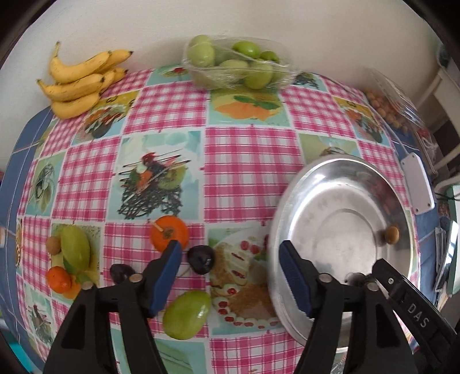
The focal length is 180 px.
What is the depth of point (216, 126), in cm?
22.1
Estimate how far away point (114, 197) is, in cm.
18.4
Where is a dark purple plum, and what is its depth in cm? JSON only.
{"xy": [201, 259], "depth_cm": 15.1}
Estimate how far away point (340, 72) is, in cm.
27.9
